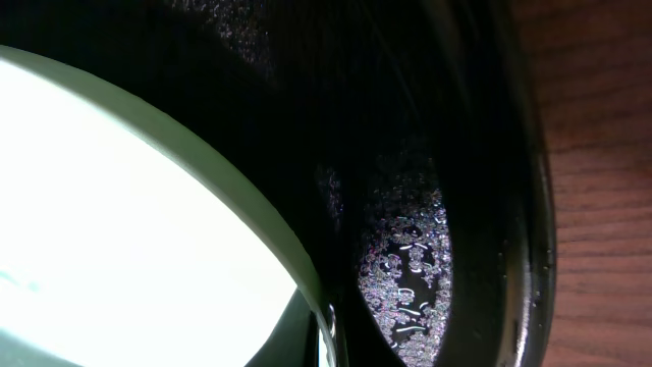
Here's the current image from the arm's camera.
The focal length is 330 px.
Between point (123,86) and point (415,345), the one more in the foreground is point (123,86).
Seen from the camera, point (275,302) lies at a depth of 11.7 cm.
In this image, the depth of point (147,21) is roughly 8.0 cm.
Relative to the camera, point (524,135) sits at a depth of 7.0 cm.
The camera sees point (441,264) at a depth of 9.4 cm.
In camera coordinates, point (388,292) has a depth of 10.3 cm.
Point (524,135) and point (147,21) are 9.2 cm apart.
